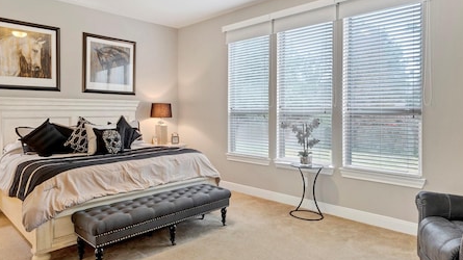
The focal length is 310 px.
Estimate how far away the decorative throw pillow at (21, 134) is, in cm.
387.9
